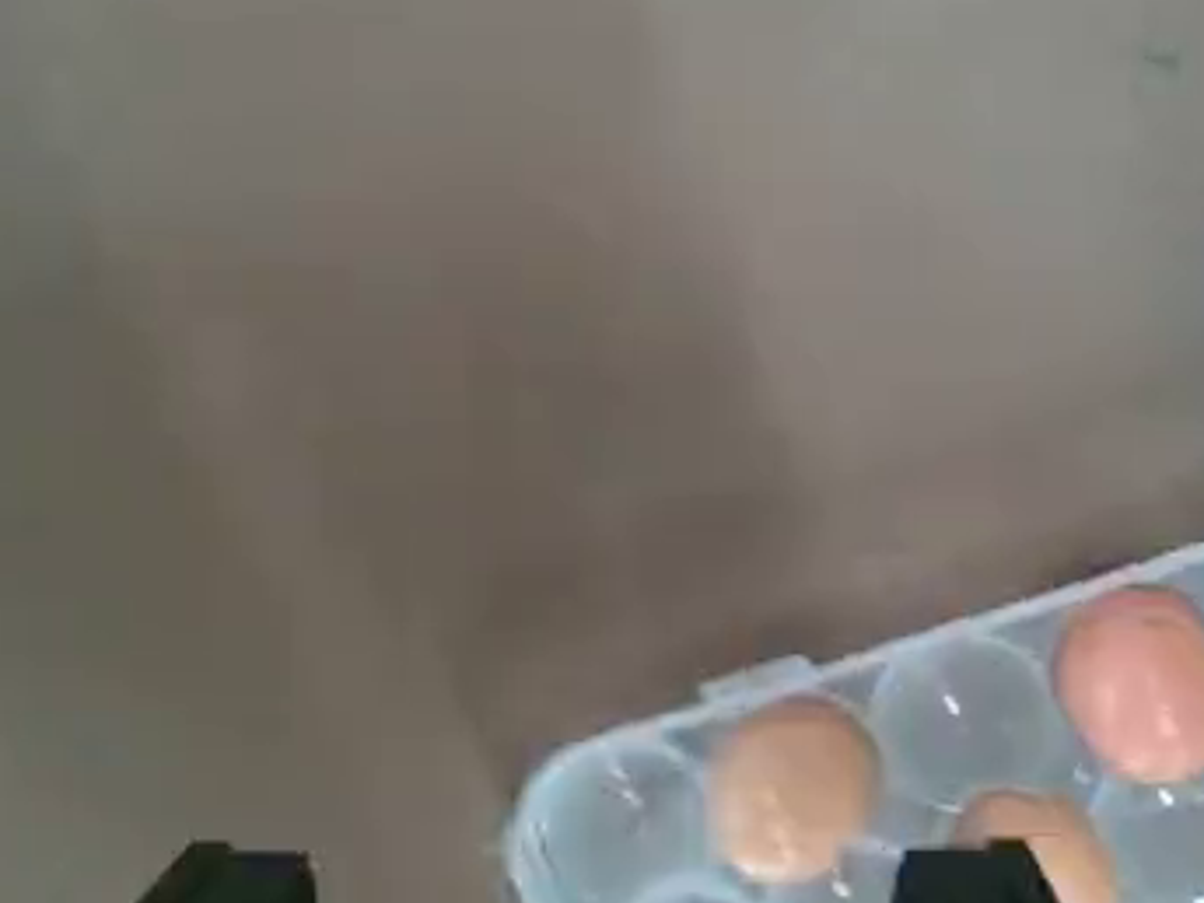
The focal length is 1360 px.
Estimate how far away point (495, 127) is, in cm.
35.6
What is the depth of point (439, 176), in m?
0.360
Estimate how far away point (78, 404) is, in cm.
38.0
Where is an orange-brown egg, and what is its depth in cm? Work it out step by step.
Pixel: (796, 782)
Opposite edges: (794, 698), (794, 880)
Size in pixels = 880 − 698 = 182 px
Real size ≈ 4.5 cm
Depth = focal length × real size / size in pixels = 1360 × 4.5 / 182 = 33.6 cm
